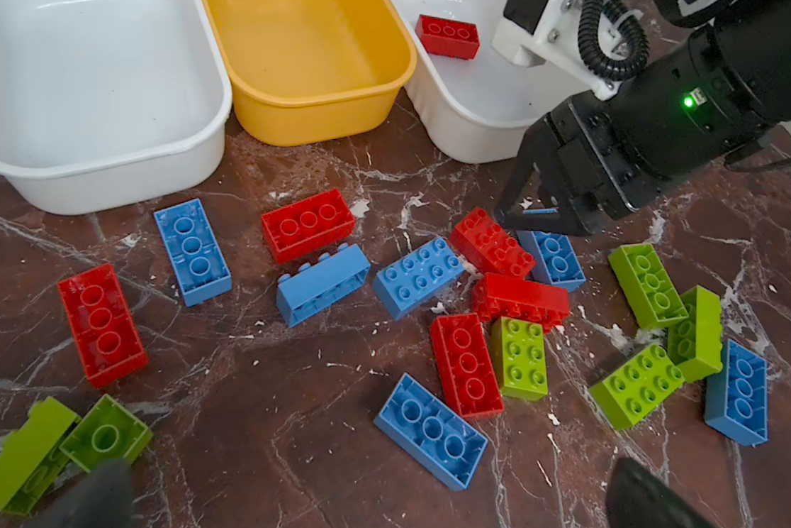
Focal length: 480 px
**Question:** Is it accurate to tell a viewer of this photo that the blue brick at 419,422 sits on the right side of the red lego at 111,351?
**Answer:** yes

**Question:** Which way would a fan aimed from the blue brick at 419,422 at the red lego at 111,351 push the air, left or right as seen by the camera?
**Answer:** left

